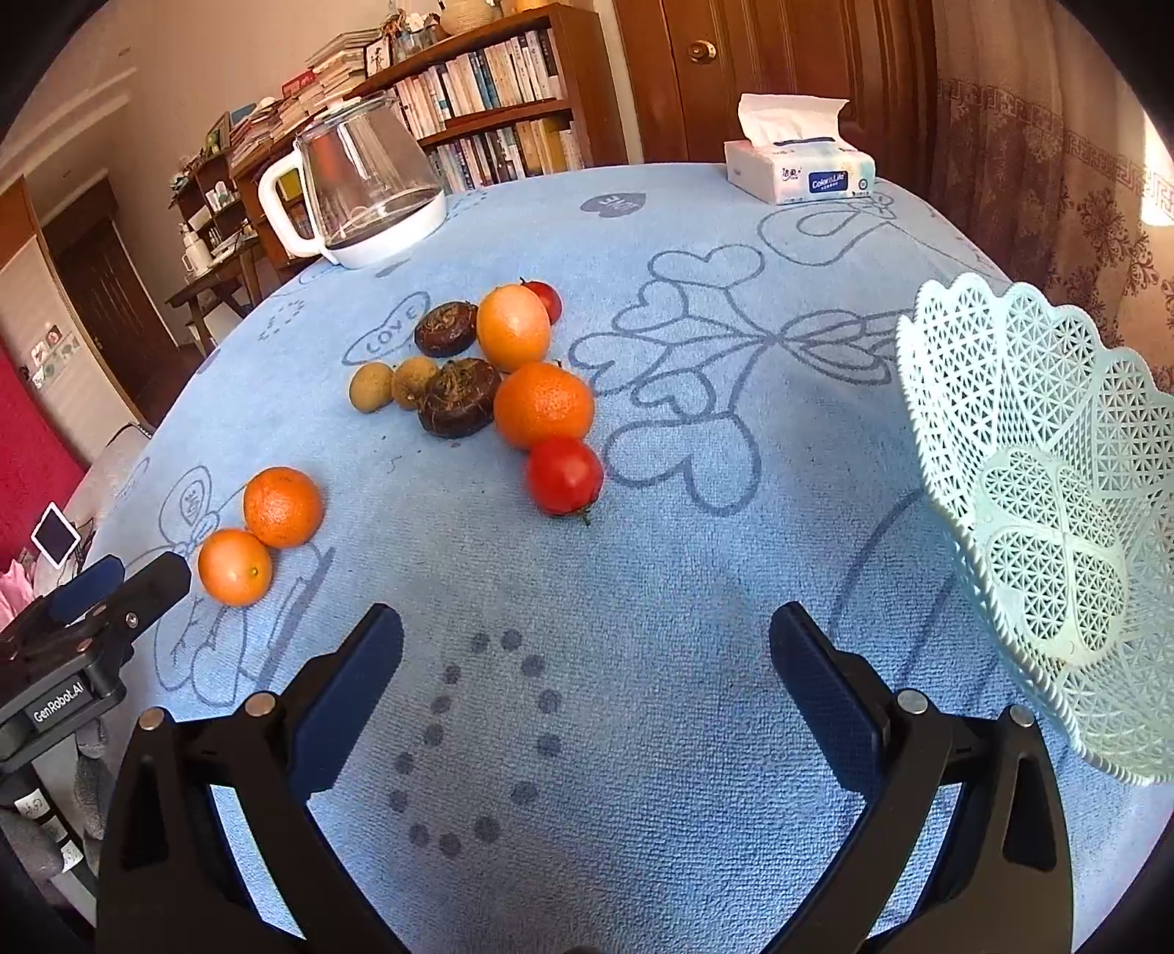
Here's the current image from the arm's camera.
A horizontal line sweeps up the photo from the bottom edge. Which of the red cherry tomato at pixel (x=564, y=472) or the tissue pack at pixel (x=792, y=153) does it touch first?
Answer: the red cherry tomato
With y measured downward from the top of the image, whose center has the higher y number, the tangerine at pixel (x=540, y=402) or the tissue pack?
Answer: the tangerine
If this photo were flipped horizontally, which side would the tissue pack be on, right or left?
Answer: left
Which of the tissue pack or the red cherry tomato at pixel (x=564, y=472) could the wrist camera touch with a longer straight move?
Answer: the tissue pack
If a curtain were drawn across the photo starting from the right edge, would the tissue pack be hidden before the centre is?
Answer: yes
